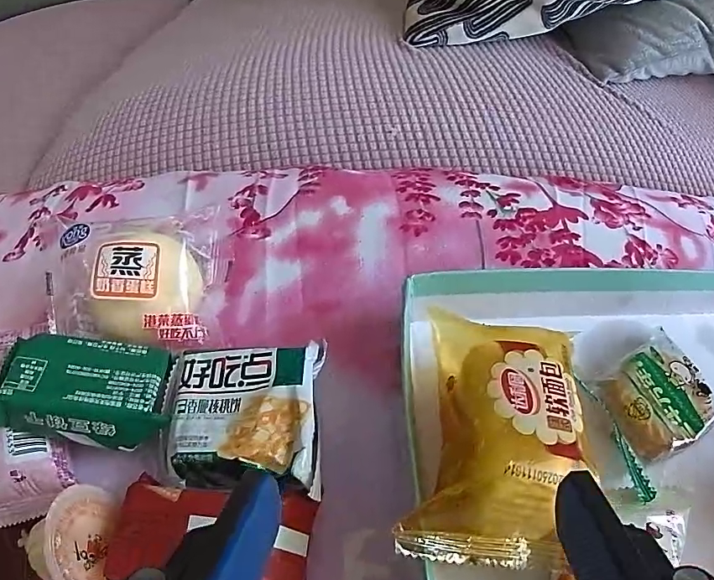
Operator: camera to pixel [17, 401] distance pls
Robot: 0.16m
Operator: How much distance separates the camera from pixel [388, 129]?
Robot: 0.36m
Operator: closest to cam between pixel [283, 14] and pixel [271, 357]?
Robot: pixel [271, 357]
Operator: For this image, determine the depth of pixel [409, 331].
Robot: 0.20m
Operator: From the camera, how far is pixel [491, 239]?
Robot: 0.27m
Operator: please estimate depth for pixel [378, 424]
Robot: 0.21m
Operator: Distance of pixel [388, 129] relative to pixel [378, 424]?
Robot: 0.23m
